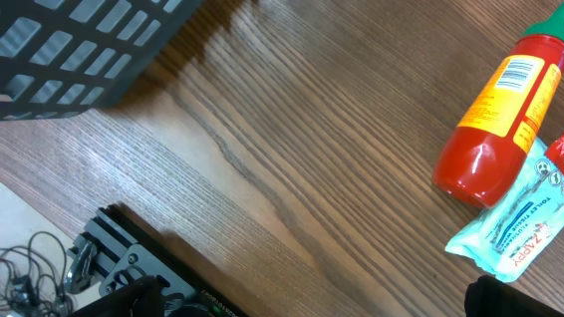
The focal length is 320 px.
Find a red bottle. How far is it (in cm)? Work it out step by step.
Position in the image: (488, 146)
Opposite edges: (487, 84), (543, 116)
Apparent span = sqrt((543 - 487)^2 + (116 - 84)^2) = 64 px
Physical span: about 4.9 cm
Distance from the camera = focal length * physical span / apparent span = 320 * 4.9 / 64 = 24.5 cm
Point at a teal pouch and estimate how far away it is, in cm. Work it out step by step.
Position in the image: (505, 237)
Opposite edges: (479, 266), (559, 172)
Apparent span = sqrt((559 - 479)^2 + (266 - 172)^2) = 123 px
Physical span: about 10.4 cm
Distance from the camera = focal length * physical span / apparent span = 320 * 10.4 / 123 = 27.1 cm
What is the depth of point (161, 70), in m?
0.313
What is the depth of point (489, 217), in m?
0.275
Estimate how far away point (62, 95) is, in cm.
23.2
